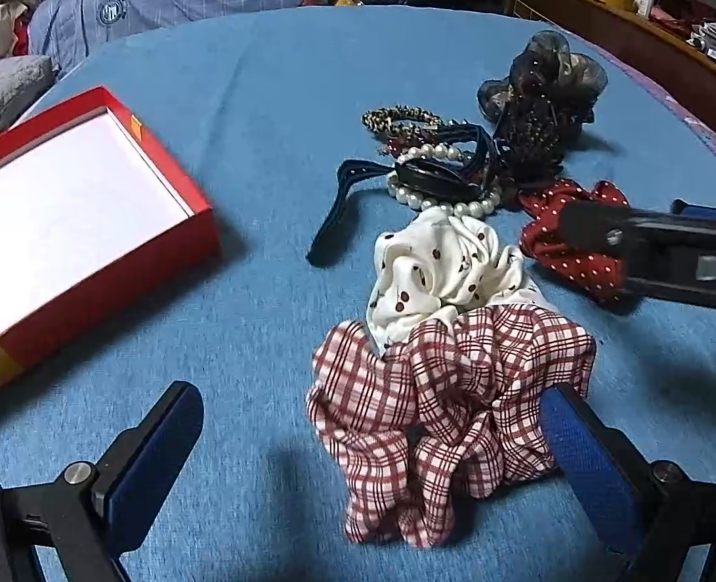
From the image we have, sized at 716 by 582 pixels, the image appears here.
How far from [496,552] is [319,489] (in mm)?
67

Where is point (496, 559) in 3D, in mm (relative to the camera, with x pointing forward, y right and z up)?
(113, 47, -95)

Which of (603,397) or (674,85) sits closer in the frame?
(603,397)

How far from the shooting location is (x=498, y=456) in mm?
112

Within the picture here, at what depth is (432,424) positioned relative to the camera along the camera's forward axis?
109 millimetres

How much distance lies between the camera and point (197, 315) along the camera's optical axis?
17.7 cm

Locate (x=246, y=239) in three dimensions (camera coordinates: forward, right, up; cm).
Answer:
(20.9, -6.0, 2.7)

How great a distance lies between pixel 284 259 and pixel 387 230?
0.189 feet

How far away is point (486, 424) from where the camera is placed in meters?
0.11

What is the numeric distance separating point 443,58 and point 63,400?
0.47 m

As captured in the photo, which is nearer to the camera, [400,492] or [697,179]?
[400,492]

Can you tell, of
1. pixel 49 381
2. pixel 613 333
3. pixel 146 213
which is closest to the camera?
pixel 49 381

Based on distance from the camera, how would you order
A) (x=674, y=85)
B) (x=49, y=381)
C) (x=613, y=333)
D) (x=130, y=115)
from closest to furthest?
1. (x=49, y=381)
2. (x=613, y=333)
3. (x=130, y=115)
4. (x=674, y=85)

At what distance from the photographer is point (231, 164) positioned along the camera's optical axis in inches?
10.00

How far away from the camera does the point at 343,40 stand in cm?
43.2

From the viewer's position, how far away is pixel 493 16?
589mm

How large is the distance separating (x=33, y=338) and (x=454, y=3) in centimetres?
148.8

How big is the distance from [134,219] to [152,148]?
0.180 ft

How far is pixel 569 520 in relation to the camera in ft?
0.39

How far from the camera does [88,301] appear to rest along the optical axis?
0.517 ft

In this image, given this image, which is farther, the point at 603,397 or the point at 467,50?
the point at 467,50

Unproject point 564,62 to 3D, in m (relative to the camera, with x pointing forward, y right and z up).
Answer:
(0.227, 0.147, 0.162)

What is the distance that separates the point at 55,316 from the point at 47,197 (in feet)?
0.48
